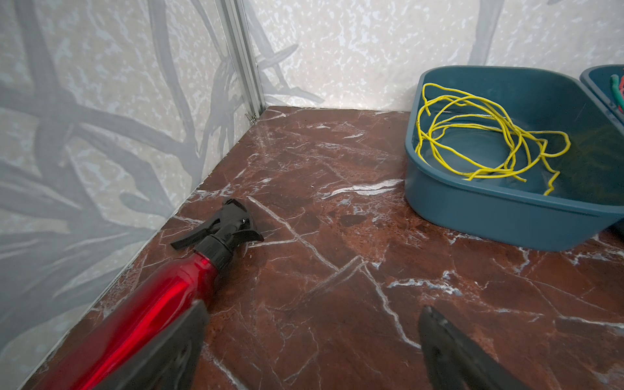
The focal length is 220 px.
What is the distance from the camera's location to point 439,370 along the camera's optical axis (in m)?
0.081

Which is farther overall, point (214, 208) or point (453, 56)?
point (453, 56)

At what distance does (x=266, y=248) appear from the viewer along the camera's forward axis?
21.9 cm

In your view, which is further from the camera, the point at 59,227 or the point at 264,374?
the point at 59,227

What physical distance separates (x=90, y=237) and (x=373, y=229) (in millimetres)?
309

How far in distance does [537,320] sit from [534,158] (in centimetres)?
18.4

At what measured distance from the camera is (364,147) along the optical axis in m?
0.316

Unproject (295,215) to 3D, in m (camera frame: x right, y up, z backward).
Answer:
(-0.017, -0.023, -0.243)

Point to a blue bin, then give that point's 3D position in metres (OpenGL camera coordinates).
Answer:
(489, 216), at (0.141, -0.016, -0.172)

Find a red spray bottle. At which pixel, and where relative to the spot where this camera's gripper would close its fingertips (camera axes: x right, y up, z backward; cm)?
(152, 300), offset (-10.9, -1.8, -5.8)

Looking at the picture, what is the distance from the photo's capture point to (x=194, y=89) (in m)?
0.346

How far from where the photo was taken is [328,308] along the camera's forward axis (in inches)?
6.90

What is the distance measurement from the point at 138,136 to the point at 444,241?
36.7 cm

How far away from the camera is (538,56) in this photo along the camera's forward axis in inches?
12.32

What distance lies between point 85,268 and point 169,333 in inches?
10.27

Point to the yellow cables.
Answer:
(472, 141)

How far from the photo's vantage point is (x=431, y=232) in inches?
8.32

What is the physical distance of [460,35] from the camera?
0.323 metres

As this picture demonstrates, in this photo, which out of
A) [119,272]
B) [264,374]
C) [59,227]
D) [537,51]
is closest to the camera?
[264,374]

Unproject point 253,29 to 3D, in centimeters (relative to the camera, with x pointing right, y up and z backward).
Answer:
(-10.5, 27.8, -39.6)
